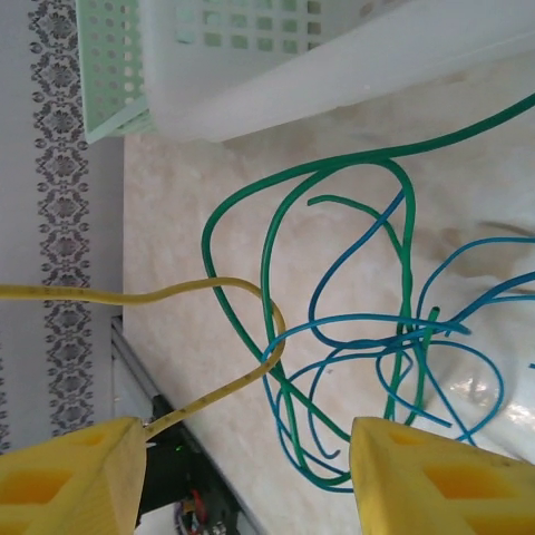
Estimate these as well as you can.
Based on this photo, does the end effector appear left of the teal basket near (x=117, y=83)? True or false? false
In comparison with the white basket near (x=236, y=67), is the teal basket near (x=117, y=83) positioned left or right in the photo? left
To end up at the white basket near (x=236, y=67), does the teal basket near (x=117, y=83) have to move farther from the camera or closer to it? closer
